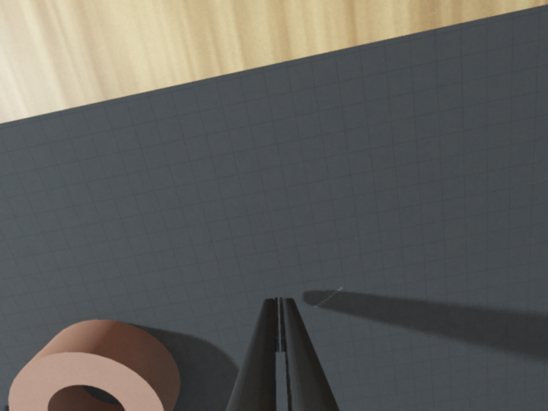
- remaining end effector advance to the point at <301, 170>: 0.01 metres.
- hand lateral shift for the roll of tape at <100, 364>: 0.07 metres left.
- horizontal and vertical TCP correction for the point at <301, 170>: 0.01 metres right; 0.05 metres up.
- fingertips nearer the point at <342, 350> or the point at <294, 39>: The point at <342, 350>.
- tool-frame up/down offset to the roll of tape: 0.02 metres down.
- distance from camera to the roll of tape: 0.12 metres.
